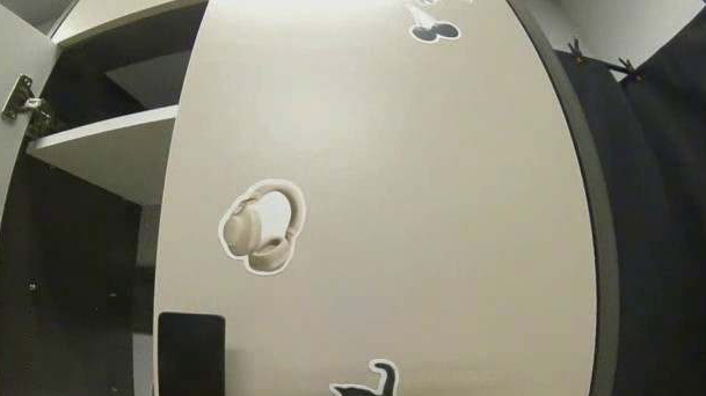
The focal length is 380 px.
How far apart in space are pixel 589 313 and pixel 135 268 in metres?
0.57

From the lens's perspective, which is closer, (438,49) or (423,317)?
(423,317)

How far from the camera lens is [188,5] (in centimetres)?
32.4

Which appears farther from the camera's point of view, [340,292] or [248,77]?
[248,77]

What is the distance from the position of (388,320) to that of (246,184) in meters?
0.12

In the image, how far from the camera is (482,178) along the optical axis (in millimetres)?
202

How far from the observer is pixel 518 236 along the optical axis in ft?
0.62

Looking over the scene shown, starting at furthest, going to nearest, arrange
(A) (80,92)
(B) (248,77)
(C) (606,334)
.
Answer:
(A) (80,92) > (B) (248,77) > (C) (606,334)

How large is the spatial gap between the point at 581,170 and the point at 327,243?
6.59 inches

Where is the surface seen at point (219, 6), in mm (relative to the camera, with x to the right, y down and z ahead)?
(-108, -204, 280)

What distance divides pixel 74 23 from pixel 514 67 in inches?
19.15

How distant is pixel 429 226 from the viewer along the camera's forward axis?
193 millimetres

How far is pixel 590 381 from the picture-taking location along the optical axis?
6.17 inches

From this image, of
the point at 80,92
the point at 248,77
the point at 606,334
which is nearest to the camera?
the point at 606,334

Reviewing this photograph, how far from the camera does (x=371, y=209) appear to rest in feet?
0.65

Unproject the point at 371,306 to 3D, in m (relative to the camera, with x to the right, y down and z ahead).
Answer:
(0.010, 0.061, 0.178)

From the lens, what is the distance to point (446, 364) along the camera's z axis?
0.17m

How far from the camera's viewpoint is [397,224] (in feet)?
0.64

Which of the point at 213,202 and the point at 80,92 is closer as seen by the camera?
the point at 213,202

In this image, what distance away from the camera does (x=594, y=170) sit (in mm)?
203

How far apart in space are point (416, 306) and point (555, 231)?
0.313 feet

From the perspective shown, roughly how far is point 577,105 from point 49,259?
0.54m

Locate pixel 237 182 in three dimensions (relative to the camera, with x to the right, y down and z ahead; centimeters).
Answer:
(-6.6, -1.1, 20.5)
